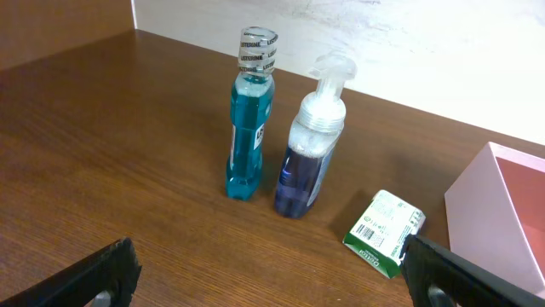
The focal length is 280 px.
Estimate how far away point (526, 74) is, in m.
0.493
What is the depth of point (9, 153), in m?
0.312
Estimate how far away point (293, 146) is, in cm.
25.3
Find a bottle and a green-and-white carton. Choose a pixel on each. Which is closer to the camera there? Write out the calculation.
Bottle: at (318, 122), depth ≈ 23.5 cm
Green-and-white carton: at (390, 220), depth ≈ 28.8 cm
Comparison: 23.5 < 28.8
Answer: bottle
